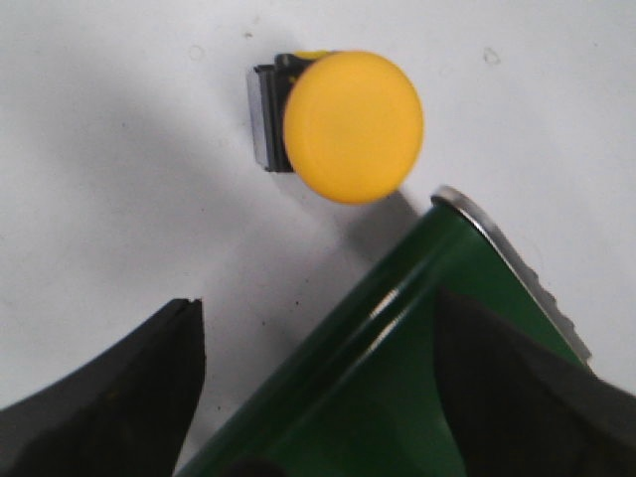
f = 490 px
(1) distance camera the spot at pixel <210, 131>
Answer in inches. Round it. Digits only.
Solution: 7
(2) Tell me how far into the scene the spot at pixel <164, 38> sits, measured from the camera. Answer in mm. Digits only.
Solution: 176
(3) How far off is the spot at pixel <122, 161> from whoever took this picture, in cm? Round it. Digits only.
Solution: 18
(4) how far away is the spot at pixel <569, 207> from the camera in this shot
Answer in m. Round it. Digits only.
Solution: 0.25
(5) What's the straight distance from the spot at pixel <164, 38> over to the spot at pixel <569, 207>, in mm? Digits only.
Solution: 210
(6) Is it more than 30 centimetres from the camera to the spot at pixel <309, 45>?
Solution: no
